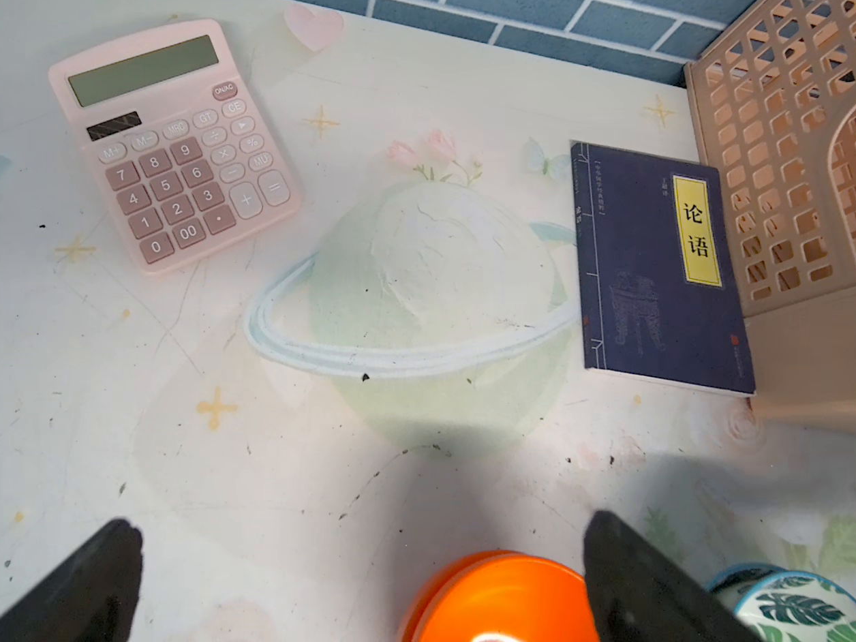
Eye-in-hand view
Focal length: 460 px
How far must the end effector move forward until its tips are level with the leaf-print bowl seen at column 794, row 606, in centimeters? Around 8.2 cm to go.
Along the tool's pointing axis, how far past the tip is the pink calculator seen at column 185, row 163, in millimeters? Close to 240 mm.
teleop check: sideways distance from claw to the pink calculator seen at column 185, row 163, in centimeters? Looks like 11.7 cm to the left.
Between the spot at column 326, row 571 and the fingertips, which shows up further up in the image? In the image, the fingertips appear further up.
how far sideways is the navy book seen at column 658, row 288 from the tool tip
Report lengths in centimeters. Roughly 23.4 cm to the right for the navy book seen at column 658, row 288.
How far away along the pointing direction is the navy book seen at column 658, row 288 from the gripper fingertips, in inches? The navy book seen at column 658, row 288 is 9.8 in ahead.
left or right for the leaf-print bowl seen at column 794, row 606 Right, judging by the image.
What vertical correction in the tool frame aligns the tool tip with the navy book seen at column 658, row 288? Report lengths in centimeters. In the end effector's frame, the vertical correction needed to align with the navy book seen at column 658, row 288 is 9.2 cm down.
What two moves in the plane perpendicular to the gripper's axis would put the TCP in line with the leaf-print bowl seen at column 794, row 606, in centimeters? The in-plane displacement from the gripper axis to the leaf-print bowl seen at column 794, row 606 amounts to 24.1 cm to the right and 18.4 cm down.
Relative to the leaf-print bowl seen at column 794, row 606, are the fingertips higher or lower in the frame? In the frame, the fingertips appear higher than the leaf-print bowl seen at column 794, row 606.
